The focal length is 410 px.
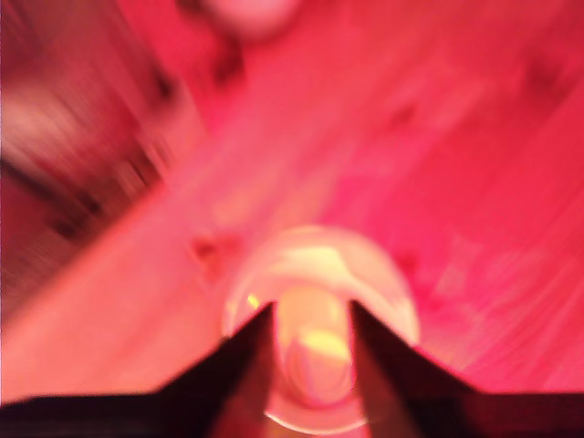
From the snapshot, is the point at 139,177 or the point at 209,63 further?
the point at 209,63

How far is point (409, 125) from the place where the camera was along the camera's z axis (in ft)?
1.00

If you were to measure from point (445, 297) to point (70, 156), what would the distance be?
0.747ft

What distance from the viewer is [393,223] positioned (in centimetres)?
27.9

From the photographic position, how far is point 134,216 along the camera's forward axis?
11.03 inches

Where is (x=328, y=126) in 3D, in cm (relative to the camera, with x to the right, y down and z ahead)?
(2.8, -6.9, 30.8)

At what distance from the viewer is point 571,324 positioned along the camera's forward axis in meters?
0.25

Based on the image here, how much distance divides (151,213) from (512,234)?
0.793 feet

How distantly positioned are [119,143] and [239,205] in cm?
9.3

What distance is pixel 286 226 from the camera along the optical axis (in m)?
0.28

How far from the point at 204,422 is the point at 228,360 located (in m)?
0.02

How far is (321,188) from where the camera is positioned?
29.0cm

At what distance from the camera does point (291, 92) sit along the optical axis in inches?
12.56

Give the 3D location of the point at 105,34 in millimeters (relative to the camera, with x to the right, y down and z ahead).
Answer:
(-86, -86, 194)

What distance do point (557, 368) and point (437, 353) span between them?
0.07 metres

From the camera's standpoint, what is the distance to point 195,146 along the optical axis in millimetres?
273

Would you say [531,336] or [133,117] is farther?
[531,336]

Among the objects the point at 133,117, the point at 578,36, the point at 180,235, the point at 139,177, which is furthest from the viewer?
the point at 578,36

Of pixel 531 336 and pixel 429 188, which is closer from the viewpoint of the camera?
pixel 531 336

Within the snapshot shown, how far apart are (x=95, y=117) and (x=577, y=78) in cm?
33.3

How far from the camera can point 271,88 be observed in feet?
1.05

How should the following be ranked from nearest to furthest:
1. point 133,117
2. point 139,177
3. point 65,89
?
1. point 65,89
2. point 133,117
3. point 139,177

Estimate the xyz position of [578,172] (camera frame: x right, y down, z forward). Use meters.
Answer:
(0.197, -0.033, 0.286)
